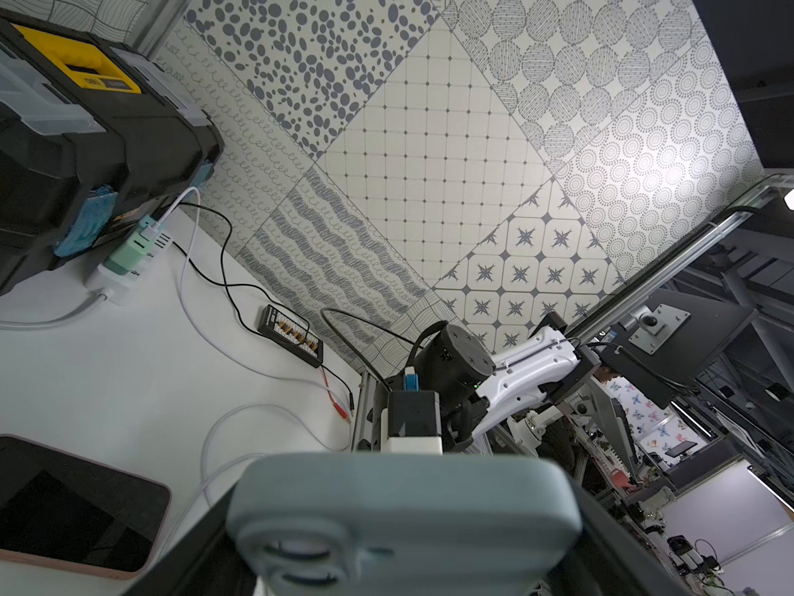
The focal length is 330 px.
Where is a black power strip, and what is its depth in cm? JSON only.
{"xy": [278, 328], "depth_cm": 64.8}
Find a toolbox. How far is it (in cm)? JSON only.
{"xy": [73, 139], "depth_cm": 29.9}
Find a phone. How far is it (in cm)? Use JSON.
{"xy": [33, 505], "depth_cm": 26.0}
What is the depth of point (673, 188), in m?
0.722
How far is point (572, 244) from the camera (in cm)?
75.8
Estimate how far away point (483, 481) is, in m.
0.069
